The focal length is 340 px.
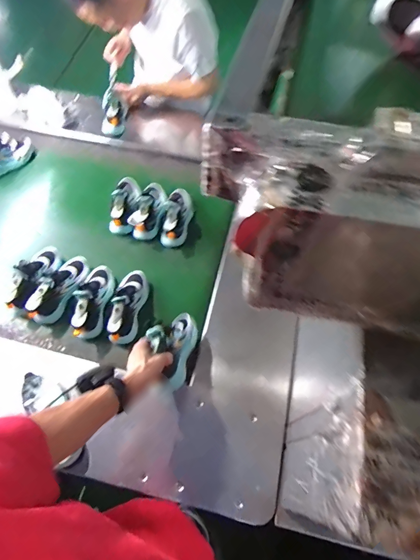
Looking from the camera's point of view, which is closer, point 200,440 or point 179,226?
point 200,440

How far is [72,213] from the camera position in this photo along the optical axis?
1.274 meters

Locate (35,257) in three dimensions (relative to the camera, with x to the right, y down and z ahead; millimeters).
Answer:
(-524, -66, 1023)

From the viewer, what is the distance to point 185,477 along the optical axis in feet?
2.476

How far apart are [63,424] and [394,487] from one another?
0.431 metres

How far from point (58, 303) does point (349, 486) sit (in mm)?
812

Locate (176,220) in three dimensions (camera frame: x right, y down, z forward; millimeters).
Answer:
(-99, -176, 1019)

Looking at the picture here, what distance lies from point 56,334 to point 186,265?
0.416 meters

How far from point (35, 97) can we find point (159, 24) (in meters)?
0.552

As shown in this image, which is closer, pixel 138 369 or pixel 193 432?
pixel 138 369

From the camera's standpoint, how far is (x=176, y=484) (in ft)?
2.453

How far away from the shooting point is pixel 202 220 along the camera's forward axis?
3.737ft

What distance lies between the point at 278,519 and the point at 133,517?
388mm

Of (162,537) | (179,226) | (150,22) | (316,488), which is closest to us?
(162,537)

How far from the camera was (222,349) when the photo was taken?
0.961m

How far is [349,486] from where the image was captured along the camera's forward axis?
40.2cm

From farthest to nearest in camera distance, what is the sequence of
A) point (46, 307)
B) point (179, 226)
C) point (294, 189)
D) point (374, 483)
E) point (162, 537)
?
point (179, 226) > point (46, 307) > point (162, 537) > point (374, 483) > point (294, 189)

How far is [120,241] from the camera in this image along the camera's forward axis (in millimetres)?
1107

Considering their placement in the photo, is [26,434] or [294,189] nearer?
[294,189]

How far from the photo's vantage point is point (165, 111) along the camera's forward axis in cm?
141.4

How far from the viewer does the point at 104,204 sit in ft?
4.256

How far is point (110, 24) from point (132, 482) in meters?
1.359

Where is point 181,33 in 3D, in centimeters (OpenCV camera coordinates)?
(-9.1, -78.6, 108.6)
